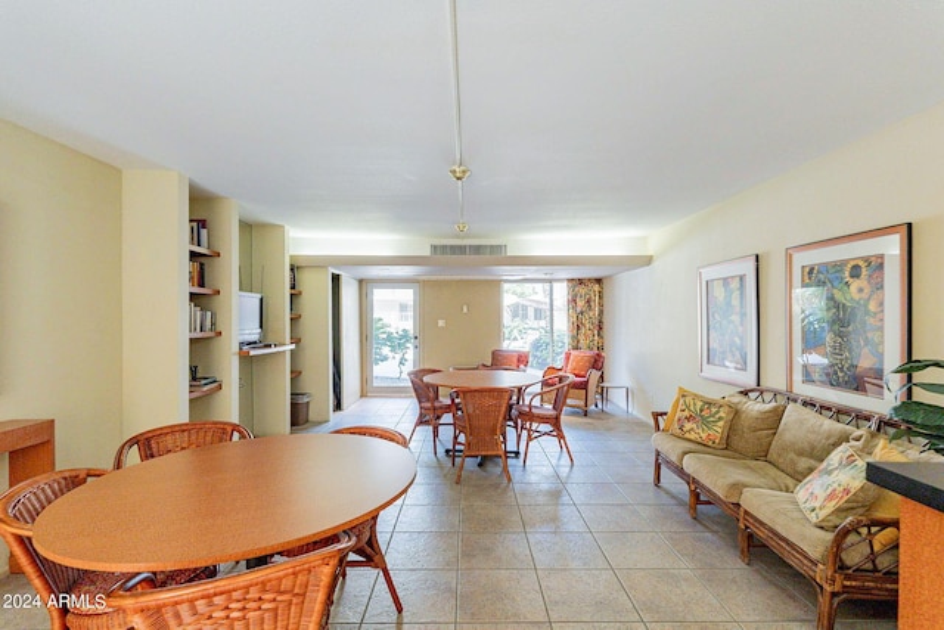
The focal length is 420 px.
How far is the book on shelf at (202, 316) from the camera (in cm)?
356.6
